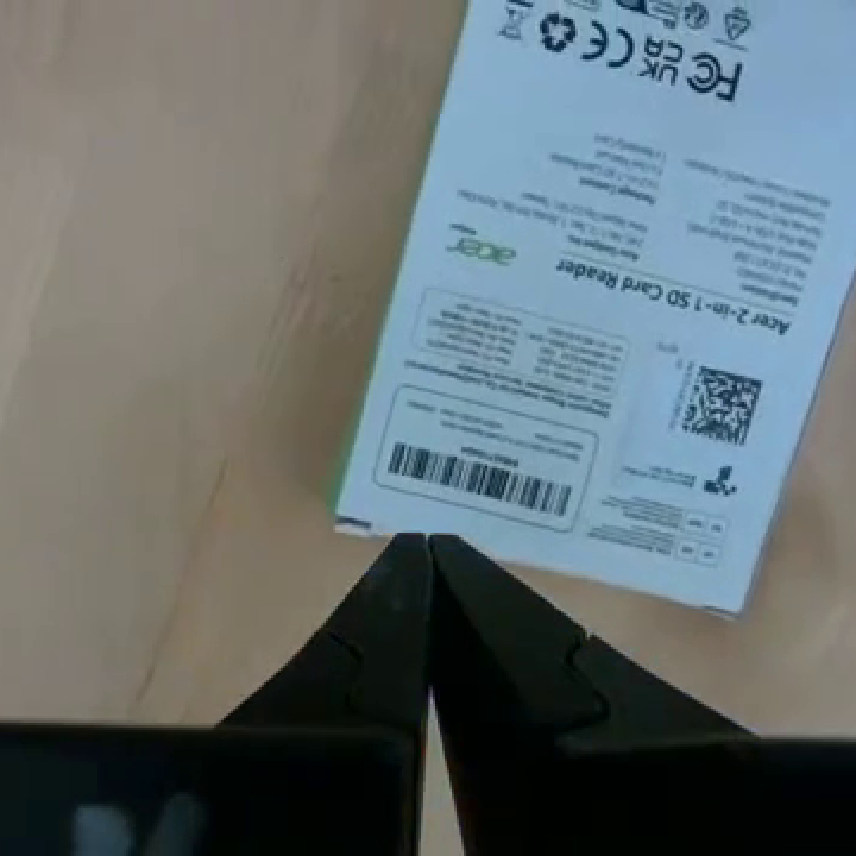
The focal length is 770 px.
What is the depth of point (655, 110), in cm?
13.9
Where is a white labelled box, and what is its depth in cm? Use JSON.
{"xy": [636, 286], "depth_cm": 14.2}
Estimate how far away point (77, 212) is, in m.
0.151
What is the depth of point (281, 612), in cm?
16.1
